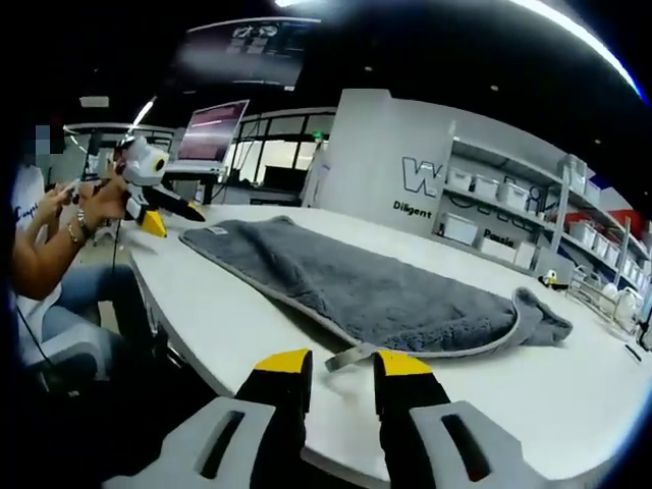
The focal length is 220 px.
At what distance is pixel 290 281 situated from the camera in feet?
0.721

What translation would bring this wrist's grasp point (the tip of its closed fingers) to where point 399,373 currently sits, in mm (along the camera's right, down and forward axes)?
(16, -2, -44)

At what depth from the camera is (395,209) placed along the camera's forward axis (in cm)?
278.8

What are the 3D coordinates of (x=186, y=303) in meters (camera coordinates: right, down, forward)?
(-0.134, 0.043, 0.153)

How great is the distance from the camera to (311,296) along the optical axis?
0.192 m

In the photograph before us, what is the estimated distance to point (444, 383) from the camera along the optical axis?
0.428 ft

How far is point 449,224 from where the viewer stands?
7.112 ft

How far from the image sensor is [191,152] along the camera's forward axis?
58.4 cm

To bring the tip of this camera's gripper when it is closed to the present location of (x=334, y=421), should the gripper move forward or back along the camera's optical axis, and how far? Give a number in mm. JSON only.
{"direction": "back", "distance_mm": 36}

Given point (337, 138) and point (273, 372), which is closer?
point (273, 372)

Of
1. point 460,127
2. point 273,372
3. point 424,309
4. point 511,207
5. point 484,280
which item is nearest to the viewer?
point 273,372

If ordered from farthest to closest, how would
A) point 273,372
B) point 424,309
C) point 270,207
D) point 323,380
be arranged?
1. point 270,207
2. point 424,309
3. point 323,380
4. point 273,372

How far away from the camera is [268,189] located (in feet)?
8.375

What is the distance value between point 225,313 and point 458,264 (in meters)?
0.683

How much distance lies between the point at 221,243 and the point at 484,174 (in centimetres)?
299.6

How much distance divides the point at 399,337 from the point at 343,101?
341.6 cm

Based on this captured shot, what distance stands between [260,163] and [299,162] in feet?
3.384

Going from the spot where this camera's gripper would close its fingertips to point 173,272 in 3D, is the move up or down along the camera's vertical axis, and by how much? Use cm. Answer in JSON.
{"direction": "up", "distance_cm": 3.5}

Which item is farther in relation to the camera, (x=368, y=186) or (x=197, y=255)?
(x=368, y=186)

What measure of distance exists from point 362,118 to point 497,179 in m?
2.051

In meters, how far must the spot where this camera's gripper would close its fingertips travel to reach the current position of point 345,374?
0.028

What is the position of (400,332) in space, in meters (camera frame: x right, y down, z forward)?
(0.055, 0.069, 0.176)

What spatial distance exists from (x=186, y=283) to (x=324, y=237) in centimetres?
35.3

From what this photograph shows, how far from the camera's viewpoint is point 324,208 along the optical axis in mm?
3052

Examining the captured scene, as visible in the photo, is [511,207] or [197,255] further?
[511,207]

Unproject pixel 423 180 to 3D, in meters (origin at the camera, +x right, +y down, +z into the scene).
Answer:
(1.120, -0.972, 2.581)

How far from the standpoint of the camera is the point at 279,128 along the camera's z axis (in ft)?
12.683
